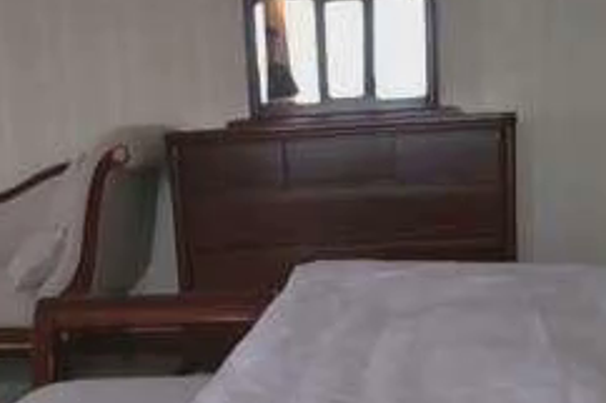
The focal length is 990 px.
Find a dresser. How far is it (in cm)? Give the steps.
Location: (361, 186)
Edge pixels: (176, 211), (511, 188)
Size in the image = √((511 − 176)² + (211 − 188)²) = 336 px
Physical size ≈ 111.5 cm
Depth = focal length × physical size / size in the image = 990 × 111.5 / 336 = 328.5 cm
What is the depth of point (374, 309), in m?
1.488
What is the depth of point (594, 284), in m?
1.549
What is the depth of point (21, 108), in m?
3.817
